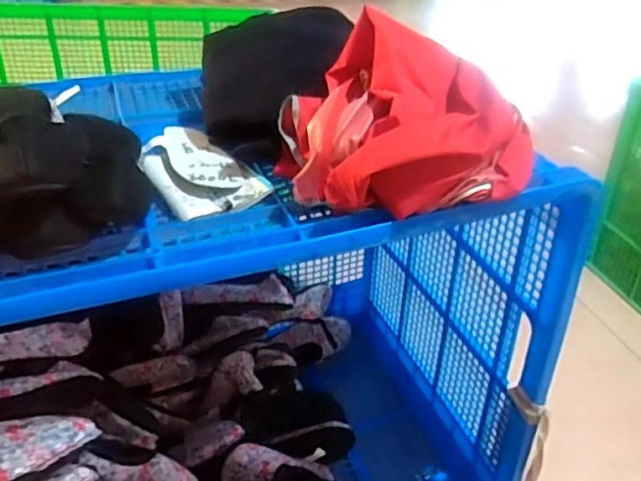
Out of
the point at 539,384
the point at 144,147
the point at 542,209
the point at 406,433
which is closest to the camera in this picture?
the point at 144,147

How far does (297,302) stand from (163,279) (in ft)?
2.019

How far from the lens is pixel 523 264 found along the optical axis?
33.45 inches

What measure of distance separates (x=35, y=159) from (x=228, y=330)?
1.883 feet

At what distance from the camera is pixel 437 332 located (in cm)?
114.6

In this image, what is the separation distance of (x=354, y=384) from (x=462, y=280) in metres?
0.344

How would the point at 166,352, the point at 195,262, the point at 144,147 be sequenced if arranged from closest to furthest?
the point at 195,262 < the point at 144,147 < the point at 166,352

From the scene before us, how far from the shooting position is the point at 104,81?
93.6cm

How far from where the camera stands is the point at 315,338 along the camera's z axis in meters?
1.248

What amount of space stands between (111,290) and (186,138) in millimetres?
268

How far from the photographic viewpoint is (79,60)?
1.776 meters

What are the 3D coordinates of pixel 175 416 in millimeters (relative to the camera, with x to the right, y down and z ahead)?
(-227, 275, 1001)

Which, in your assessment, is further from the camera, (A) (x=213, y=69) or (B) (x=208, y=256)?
(A) (x=213, y=69)

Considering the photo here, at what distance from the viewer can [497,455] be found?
103.7cm

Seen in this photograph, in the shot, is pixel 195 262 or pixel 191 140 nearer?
pixel 195 262

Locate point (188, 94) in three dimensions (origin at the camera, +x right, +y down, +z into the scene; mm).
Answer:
(-206, -231, 923)

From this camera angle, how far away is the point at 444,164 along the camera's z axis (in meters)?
0.579

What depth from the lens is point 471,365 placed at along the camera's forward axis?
1054mm

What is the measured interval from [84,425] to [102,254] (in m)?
0.162

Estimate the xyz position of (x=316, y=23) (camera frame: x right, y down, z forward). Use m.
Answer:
(-0.005, -0.322, 0.849)

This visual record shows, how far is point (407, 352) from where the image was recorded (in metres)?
1.280

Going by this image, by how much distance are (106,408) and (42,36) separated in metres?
1.311

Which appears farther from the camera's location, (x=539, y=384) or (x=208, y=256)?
(x=539, y=384)
